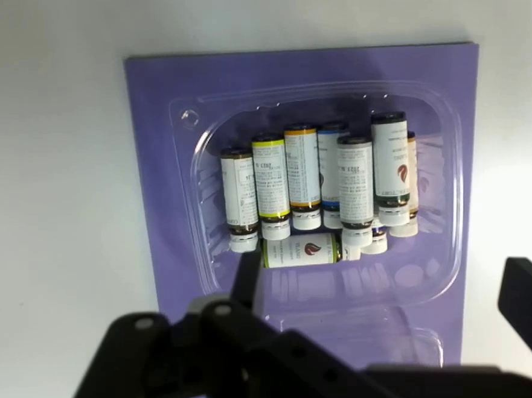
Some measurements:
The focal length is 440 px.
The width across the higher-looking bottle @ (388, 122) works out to 24 mm.
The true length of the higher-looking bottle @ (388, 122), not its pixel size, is 79 mm.
